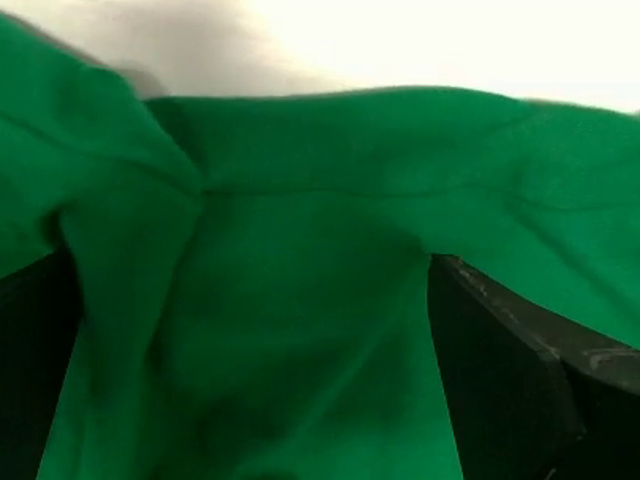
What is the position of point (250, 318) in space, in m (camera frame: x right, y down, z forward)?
(-0.018, 0.020, 0.158)

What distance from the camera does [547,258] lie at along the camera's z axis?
16.4 centimetres

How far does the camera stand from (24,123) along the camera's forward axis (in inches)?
5.04

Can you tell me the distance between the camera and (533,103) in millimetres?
158

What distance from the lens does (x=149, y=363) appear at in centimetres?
15.8

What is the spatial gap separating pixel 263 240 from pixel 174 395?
0.161 feet

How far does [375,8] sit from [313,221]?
2.07 inches

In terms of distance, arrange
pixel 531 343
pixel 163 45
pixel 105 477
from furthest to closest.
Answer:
pixel 105 477
pixel 163 45
pixel 531 343

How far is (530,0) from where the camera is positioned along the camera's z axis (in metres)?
0.149

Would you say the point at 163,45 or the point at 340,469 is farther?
the point at 340,469

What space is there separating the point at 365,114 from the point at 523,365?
0.238 feet

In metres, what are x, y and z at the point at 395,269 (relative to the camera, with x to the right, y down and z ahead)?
(0.019, 0.007, 0.161)

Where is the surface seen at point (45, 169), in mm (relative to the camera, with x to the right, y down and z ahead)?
(-61, -16, 133)

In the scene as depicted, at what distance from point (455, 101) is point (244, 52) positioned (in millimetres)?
52

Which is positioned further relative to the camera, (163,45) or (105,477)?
(105,477)

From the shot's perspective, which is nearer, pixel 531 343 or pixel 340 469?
pixel 531 343

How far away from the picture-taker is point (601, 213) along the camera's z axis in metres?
0.165

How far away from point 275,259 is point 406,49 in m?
0.060

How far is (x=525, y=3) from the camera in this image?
0.149m

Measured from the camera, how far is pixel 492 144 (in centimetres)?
15.4

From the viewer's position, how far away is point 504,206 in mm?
159

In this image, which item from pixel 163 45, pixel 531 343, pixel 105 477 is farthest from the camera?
pixel 105 477
